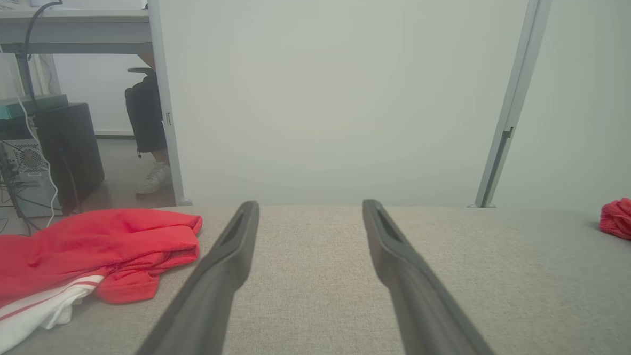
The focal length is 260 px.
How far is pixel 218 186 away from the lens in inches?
32.17

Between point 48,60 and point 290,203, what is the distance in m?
3.23

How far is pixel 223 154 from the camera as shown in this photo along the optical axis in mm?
783

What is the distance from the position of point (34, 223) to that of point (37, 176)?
204 millimetres

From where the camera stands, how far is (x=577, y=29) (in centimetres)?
70.7

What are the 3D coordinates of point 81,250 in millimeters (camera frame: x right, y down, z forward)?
(-270, 84, 289)

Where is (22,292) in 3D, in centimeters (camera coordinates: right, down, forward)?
(-30.5, 11.9, 24.8)

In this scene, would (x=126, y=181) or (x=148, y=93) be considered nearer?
(x=148, y=93)

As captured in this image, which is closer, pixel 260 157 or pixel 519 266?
pixel 519 266

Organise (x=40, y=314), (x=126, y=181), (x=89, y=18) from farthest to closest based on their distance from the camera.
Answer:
(x=126, y=181) > (x=89, y=18) > (x=40, y=314)

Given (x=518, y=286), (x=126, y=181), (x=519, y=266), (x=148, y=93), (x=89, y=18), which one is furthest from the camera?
(x=126, y=181)

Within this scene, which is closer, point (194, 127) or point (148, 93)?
point (194, 127)

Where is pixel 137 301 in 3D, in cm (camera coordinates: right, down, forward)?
(-19.2, 13.4, 27.0)

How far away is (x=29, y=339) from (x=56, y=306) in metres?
0.04

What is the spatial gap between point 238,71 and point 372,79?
1.183 ft

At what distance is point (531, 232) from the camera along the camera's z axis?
44.1 centimetres

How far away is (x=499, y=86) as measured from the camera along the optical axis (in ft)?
2.47

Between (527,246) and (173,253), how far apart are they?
508 mm

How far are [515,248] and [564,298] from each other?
104 mm

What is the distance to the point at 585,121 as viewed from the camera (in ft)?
2.63

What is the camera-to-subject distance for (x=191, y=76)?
70.6 cm

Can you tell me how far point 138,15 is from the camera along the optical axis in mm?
663

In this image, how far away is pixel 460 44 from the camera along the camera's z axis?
0.71 m
